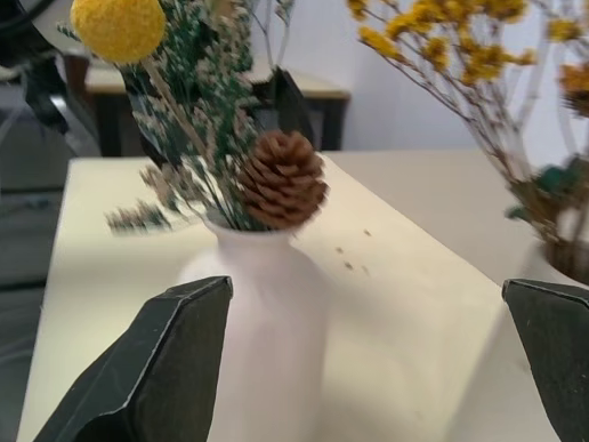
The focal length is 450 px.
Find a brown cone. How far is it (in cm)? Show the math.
Position in the image: (280, 178)
Endpoints: (261, 221), (307, 141)
Apparent size = √((307 - 261)² + (221 - 141)²) = 92 px
Actual size ≈ 3.9 cm
Distance = focal length · actual size / apparent size = 450 · 3.9 / 92 = 19.1 cm
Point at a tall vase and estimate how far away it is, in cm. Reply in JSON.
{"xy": [280, 304], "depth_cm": 20.5}
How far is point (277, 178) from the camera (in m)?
0.19
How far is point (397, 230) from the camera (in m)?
0.58
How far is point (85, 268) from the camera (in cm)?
42.3
